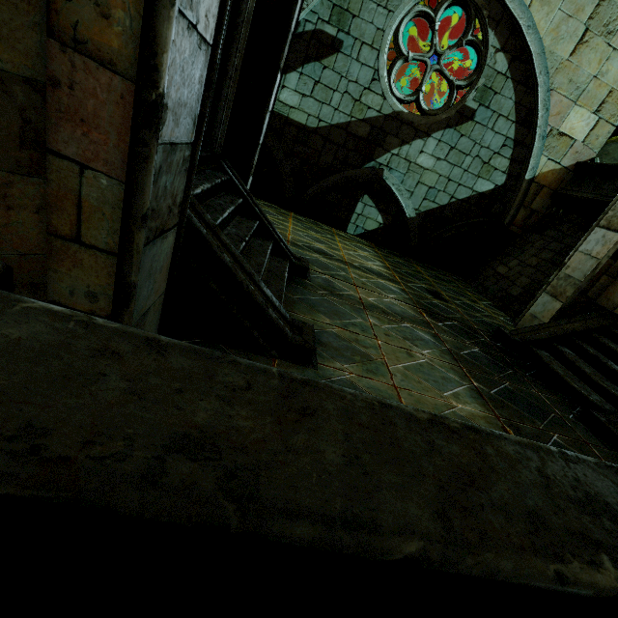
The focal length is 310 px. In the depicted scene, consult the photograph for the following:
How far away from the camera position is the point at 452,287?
9.14 m

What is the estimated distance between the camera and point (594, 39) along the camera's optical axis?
8031 millimetres

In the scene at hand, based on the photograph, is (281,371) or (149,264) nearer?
(281,371)

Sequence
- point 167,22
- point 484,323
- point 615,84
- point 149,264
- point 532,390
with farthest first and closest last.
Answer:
point 615,84
point 484,323
point 532,390
point 149,264
point 167,22

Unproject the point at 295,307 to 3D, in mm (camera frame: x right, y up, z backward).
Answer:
(-179, 20, -4234)

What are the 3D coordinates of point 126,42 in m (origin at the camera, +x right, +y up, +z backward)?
(-0.74, 1.09, -1.26)

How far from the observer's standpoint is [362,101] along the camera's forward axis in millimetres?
8586

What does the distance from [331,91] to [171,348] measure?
9478mm

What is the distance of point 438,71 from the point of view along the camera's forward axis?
8.42m

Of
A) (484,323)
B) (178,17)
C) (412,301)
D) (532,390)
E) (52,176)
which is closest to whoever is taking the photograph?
(178,17)

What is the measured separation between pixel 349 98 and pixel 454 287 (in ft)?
20.1

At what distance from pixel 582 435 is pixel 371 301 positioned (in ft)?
11.3

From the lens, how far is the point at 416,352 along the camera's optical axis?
14.5 ft

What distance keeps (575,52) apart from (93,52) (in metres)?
12.0

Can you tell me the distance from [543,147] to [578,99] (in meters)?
1.32

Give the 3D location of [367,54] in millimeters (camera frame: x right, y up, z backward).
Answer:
(1532, 6671, -8102)

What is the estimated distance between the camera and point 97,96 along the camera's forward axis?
4.41 ft

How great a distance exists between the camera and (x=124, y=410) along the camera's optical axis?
1.00 metres

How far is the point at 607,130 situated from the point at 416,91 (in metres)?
5.82

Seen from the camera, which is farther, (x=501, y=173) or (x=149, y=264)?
(x=501, y=173)

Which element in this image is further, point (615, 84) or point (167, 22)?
point (615, 84)

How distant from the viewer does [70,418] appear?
0.92 metres

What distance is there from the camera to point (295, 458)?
109 cm
